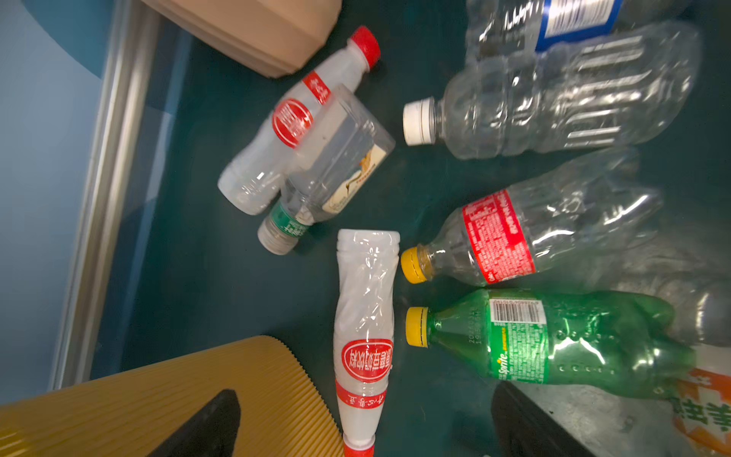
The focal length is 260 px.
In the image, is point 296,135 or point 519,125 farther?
point 296,135

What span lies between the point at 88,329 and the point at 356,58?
1.451ft

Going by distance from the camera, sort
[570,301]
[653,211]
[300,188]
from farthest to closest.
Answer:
[300,188] > [570,301] > [653,211]

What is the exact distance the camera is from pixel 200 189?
0.37 metres

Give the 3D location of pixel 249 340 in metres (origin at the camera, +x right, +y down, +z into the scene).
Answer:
(-0.122, 0.094, 0.283)

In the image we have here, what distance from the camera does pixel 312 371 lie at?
0.29m

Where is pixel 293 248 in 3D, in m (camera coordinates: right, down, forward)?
(-0.080, 0.000, 0.308)

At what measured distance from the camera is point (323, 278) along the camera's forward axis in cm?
29.2

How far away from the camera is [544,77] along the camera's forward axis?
6.53 inches

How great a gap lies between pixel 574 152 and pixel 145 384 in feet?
1.22

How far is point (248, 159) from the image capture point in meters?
0.26

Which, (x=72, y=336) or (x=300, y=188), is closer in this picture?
(x=300, y=188)

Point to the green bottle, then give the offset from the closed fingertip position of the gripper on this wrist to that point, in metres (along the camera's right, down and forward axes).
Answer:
(554, 344), offset (0.124, 0.005, 0.067)

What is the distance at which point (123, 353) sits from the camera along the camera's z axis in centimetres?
42.8

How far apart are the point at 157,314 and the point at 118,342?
0.301 ft

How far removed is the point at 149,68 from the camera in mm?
300

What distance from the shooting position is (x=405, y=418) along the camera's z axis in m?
0.25

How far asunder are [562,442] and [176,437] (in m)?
0.10

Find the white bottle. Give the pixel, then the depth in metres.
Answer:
(366, 301), 0.212 metres
